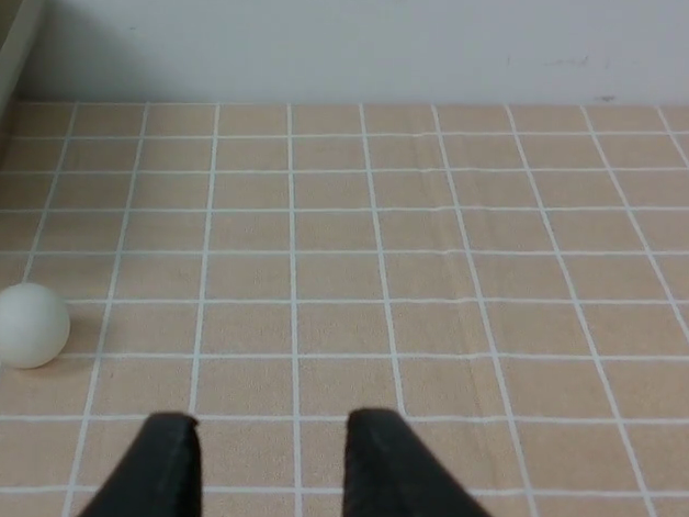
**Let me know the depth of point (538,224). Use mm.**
I'd say 583 mm.

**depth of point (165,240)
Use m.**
About 0.555 m from the camera.

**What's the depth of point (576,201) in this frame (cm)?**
Depth: 60.2 cm.

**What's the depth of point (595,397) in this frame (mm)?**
I'd estimate 481 mm.

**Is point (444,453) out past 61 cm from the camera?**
Nope.

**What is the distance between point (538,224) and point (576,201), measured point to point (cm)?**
~3.5 cm

